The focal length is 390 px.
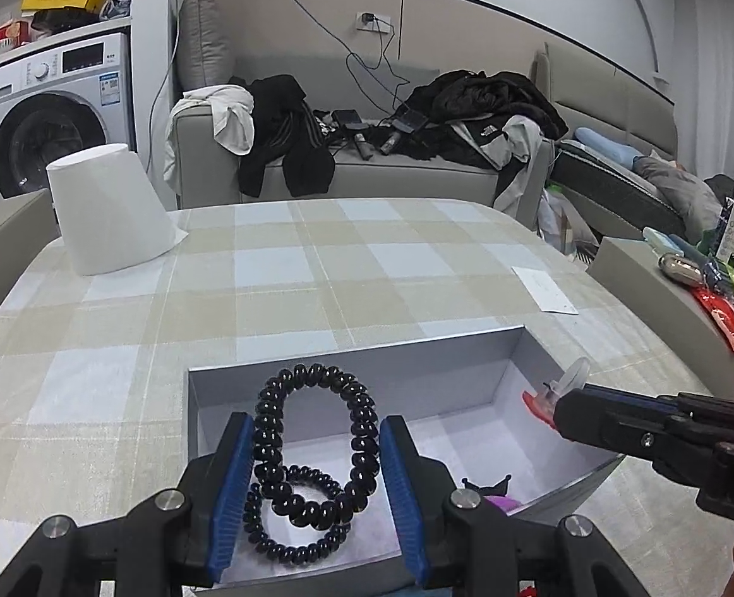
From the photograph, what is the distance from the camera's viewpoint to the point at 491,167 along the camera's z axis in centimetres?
134.5

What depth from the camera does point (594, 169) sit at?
1688 mm

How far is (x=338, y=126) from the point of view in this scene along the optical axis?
1.203 meters

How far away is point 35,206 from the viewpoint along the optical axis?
40.6 centimetres

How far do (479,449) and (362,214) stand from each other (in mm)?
366

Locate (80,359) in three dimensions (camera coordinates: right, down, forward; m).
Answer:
(-0.209, 0.041, 0.228)

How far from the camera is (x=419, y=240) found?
1.500ft

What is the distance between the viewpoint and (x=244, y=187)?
1.067 m

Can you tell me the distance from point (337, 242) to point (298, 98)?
1.060m

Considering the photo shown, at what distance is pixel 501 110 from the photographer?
4.263 ft

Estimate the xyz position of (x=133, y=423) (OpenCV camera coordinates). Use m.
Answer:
(-0.137, 0.073, 0.192)

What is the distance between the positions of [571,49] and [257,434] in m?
2.579

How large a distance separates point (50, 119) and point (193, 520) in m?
1.398

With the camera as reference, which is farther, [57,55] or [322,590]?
[57,55]

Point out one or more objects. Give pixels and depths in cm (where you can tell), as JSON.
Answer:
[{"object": "checked counter", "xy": [314, 274], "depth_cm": 36.4}, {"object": "black beaded bracelet", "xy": [307, 425]}, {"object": "open grey box", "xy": [377, 353], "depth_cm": 18.4}]

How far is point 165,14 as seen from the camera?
87.8 centimetres

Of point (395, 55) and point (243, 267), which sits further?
point (395, 55)

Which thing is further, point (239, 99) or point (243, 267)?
point (239, 99)
